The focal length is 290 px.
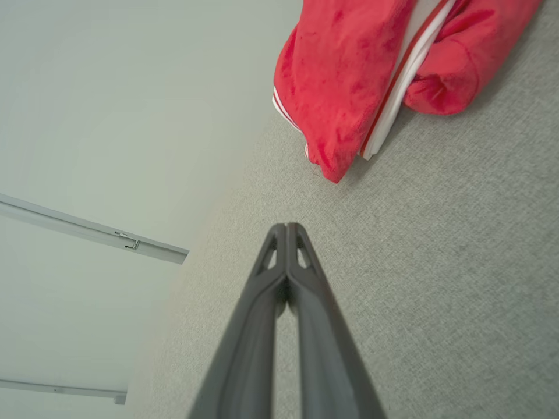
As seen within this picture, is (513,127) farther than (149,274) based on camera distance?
No

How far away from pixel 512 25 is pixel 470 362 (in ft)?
0.483

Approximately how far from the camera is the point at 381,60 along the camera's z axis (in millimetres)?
148

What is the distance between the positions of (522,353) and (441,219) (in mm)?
60

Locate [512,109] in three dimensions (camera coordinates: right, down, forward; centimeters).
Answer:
(10.0, -4.3, 12.1)

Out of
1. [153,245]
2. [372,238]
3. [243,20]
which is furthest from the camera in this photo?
[153,245]

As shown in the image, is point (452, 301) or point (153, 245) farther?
point (153, 245)

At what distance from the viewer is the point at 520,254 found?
4.28 inches

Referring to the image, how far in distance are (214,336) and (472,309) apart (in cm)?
21.6

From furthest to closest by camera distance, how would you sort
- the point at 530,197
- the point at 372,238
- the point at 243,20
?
1. the point at 243,20
2. the point at 372,238
3. the point at 530,197

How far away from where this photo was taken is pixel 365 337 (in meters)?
0.151

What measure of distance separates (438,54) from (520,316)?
0.118m

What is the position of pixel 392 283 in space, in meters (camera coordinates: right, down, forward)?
(0.057, 0.038, 0.146)

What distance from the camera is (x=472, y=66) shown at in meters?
0.126

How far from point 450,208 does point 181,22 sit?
2.073 feet

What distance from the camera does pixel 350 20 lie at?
5.90 inches

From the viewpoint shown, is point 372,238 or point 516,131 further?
point 372,238

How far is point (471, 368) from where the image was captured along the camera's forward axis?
0.380ft

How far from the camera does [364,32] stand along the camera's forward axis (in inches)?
5.64

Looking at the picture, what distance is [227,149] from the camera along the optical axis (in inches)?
29.43

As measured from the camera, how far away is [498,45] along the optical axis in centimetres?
12.4

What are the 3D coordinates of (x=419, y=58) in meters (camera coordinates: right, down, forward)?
(0.070, -0.076, 0.142)

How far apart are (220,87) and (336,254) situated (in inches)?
23.33
